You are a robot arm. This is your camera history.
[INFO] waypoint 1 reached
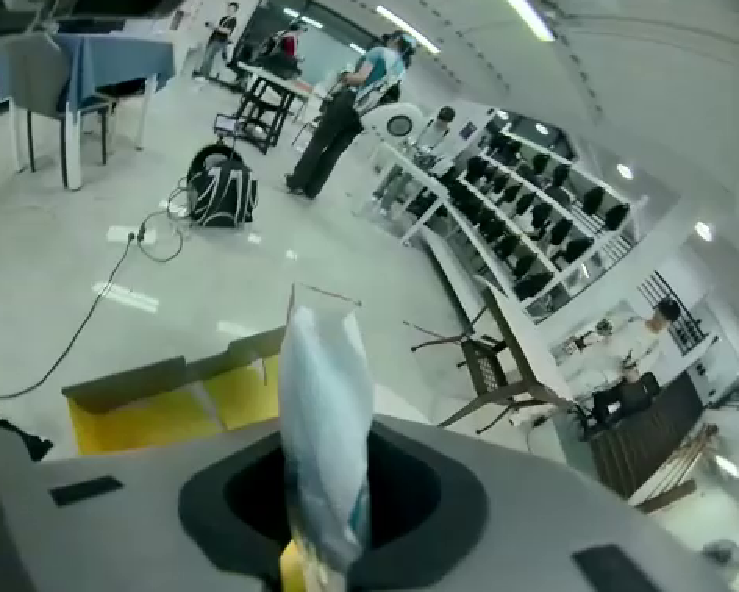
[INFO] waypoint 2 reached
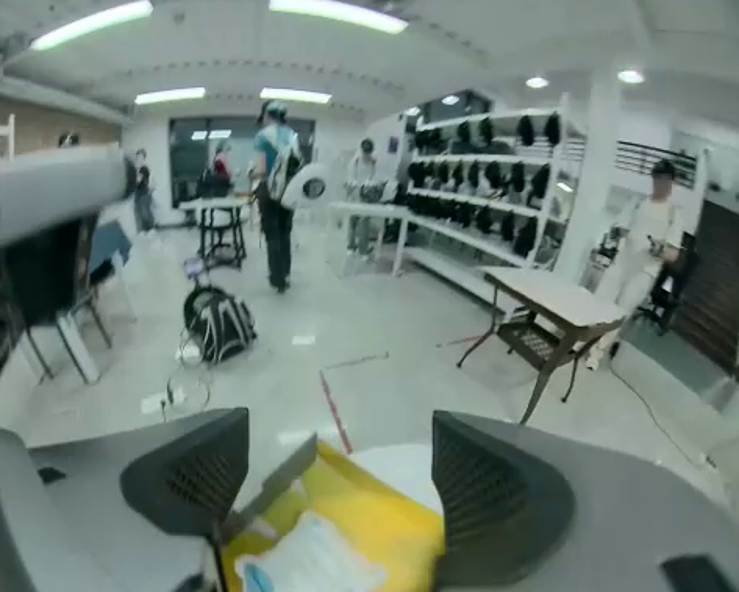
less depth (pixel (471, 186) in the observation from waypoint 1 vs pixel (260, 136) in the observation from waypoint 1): Pixel (260, 136) in the observation from waypoint 1
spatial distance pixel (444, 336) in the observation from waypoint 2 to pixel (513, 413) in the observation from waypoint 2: 2.5 ft
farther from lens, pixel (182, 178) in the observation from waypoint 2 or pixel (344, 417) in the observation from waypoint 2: Pixel (182, 178) in the observation from waypoint 2
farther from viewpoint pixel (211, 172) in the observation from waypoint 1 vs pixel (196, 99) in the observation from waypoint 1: Pixel (196, 99) in the observation from waypoint 1
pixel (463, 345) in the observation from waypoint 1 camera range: 4.5 ft
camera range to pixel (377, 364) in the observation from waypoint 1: 4.3 ft
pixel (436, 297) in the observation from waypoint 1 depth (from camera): 7.8 ft
